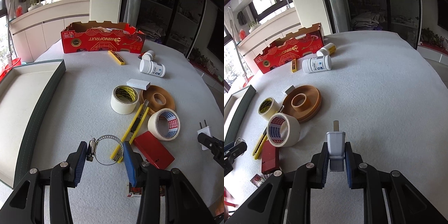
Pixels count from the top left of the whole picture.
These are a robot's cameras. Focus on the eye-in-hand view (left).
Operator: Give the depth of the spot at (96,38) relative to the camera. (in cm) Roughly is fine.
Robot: About 29 centimeters.
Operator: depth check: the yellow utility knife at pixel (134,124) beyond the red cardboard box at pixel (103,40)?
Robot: No.
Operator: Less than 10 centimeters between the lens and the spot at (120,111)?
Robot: No.
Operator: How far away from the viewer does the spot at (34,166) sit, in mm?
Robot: I'd estimate 116 millimeters.
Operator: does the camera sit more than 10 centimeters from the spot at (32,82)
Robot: Yes.
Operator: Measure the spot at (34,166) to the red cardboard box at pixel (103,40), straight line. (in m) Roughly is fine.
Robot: I'd say 0.38 meters.
